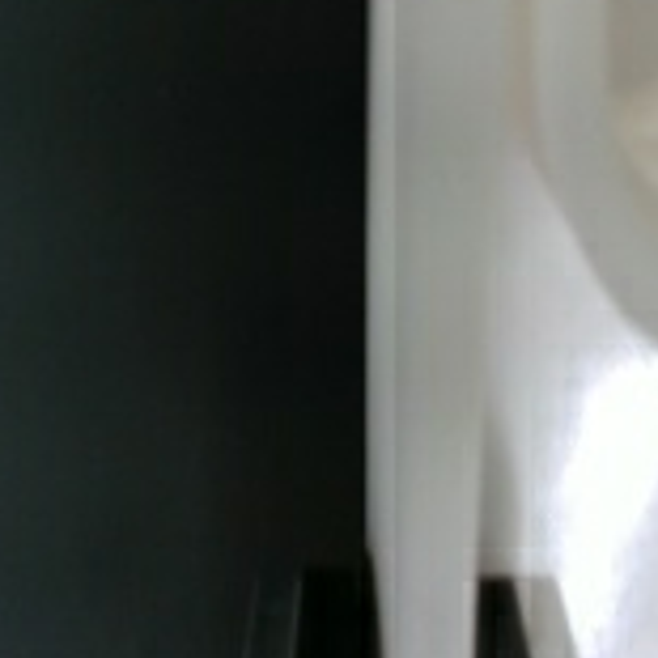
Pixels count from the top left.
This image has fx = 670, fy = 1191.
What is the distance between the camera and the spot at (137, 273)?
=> The depth is 104 mm.
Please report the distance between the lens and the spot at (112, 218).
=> About 102 mm from the camera.
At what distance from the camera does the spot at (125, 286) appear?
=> It's 104 mm away.
